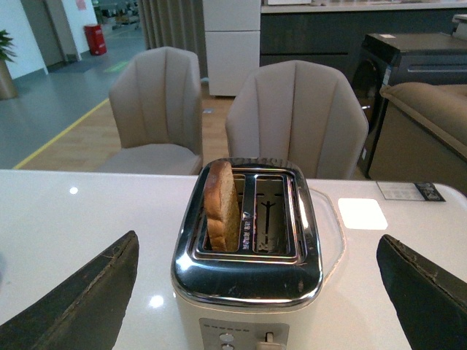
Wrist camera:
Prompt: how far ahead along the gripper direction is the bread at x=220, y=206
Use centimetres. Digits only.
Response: 18.7

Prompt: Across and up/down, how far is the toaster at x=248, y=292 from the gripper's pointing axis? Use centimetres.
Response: 0.5 to the right, 15.2 down

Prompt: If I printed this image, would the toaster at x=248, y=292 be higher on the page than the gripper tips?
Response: no

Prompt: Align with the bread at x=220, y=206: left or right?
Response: left

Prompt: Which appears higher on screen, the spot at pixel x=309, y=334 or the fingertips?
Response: the fingertips

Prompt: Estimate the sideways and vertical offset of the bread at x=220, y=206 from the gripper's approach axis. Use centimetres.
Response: 2.3 to the left, 11.9 down

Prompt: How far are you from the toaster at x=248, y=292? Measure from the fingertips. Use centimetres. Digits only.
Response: 18.2

